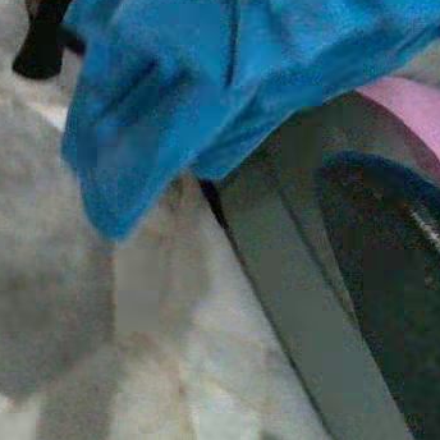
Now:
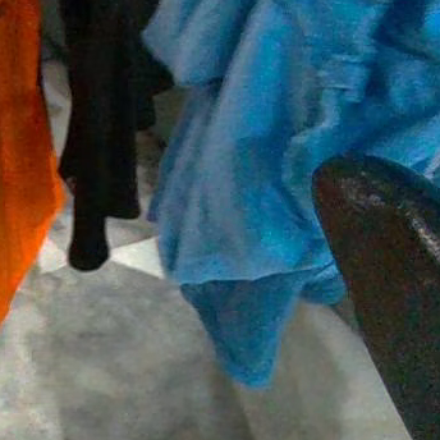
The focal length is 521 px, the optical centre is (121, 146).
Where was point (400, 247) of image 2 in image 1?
on the gripper
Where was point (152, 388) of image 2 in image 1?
[36, 237]
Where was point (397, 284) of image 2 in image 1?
on the gripper
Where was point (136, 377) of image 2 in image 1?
[23, 223]
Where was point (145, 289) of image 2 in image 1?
[58, 150]
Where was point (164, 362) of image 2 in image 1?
[54, 219]
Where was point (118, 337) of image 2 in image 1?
[18, 182]
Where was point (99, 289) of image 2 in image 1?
[13, 134]
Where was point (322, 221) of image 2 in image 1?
on the gripper
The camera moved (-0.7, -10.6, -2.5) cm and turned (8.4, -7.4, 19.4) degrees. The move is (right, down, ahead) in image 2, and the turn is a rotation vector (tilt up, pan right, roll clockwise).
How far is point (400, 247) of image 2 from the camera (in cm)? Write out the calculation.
Match in image 1: it moves with the camera, so can't triangulate
Estimated depth ~ 7.6 cm
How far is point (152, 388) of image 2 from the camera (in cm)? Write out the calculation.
Match in image 1: (36, 237)
Lens distortion: small
Corrected for the turn = (36, 237) rotated by (-8.4, 7.4, -19.4) degrees = (150, 329)
Parallax in y = 329 - 388 = -59 px
Pixels from centre = 329 - 146 = 183 px
Depth = (focal length * move down - pixels from centre * move ahead) / parallax = (521 * (-10.6) - 183 * (-2.5)) / (-59) = (-5522.6 - (-457.5)) / (-59) = -5065.1 / (-59) = 85.8 cm
